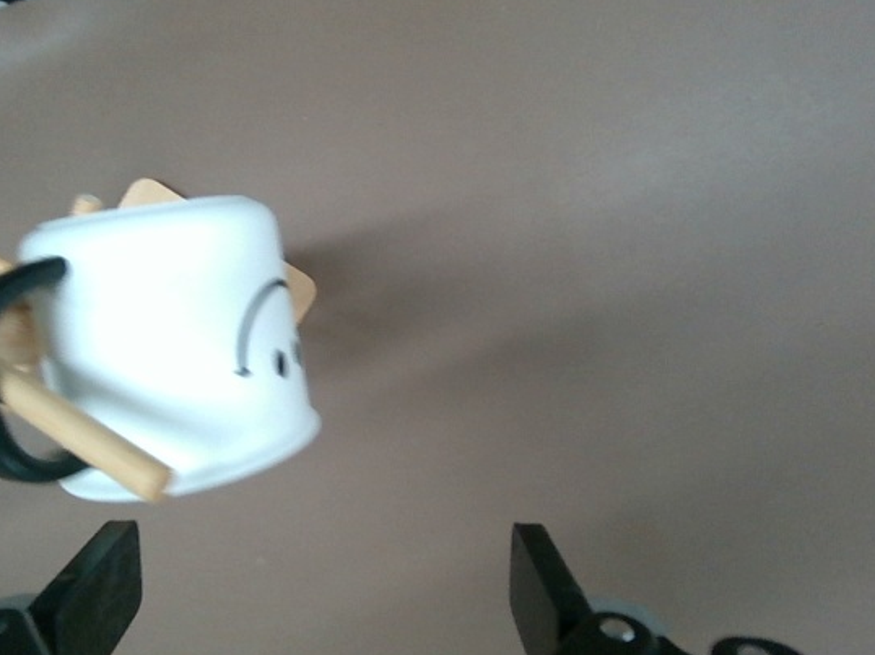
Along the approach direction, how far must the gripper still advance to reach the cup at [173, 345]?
0.040 m
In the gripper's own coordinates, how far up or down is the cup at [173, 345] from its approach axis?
up: 0.051 m
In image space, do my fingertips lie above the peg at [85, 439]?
no
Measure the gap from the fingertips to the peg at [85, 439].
0.069 m
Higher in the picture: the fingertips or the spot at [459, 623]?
the fingertips
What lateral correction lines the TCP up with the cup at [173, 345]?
left: 0.051 m
